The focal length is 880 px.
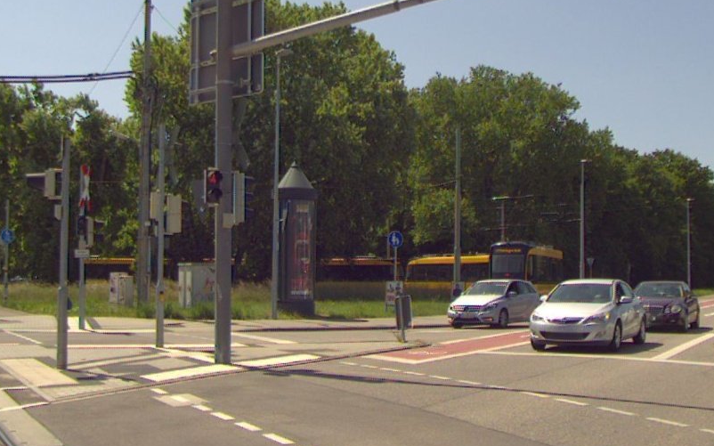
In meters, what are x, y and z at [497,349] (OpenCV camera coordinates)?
(2.69, 2.36, 17.22)

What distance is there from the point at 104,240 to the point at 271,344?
55.5 meters

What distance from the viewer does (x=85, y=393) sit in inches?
406

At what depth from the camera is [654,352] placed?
16.6 m

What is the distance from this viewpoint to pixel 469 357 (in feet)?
49.9

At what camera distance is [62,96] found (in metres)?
51.6

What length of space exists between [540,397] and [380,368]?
11.3 feet

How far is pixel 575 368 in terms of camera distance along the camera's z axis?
13574mm

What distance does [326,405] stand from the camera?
9506mm

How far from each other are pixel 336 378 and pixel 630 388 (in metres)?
3.81

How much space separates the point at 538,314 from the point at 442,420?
33.7 ft

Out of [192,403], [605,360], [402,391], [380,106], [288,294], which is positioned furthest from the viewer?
[380,106]

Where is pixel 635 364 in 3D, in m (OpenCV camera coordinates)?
(4.44, 2.20, 14.42)

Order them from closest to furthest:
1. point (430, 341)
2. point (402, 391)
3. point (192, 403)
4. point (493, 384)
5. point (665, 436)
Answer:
point (665, 436), point (192, 403), point (402, 391), point (493, 384), point (430, 341)

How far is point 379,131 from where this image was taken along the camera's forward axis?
52437 mm

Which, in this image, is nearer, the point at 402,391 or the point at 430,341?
the point at 402,391

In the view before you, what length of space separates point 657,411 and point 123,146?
1798 inches

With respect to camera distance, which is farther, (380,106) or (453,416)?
(380,106)

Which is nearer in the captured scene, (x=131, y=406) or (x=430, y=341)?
(x=131, y=406)

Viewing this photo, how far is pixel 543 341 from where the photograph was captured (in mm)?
19232

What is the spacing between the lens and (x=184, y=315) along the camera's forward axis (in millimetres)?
27704

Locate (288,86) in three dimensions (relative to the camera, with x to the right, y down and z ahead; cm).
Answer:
(-404, -753, 5074)

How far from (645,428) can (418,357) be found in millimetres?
6912
